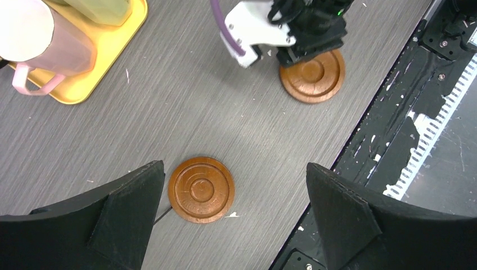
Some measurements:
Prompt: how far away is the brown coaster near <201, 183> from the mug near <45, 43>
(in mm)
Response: Approximately 280 mm.

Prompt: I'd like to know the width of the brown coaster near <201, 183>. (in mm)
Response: Around 108 mm, I'd say.

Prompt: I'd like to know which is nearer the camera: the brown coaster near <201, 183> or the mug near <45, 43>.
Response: The mug is the nearer one.

